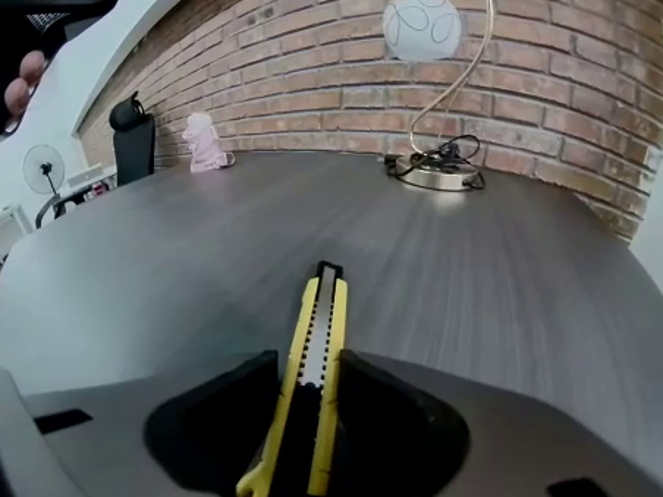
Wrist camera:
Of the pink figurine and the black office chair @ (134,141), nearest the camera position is the pink figurine.
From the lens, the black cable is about 35 centimetres away.
